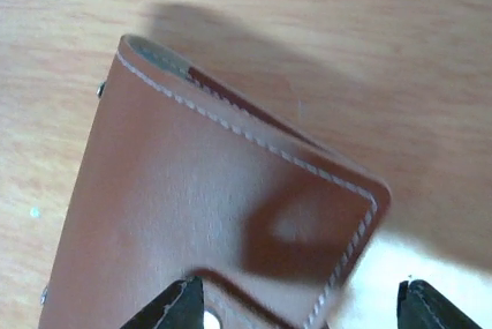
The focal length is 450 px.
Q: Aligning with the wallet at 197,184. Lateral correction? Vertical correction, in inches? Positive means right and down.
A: -0.9, -0.8
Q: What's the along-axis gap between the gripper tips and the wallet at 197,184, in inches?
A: 0.7
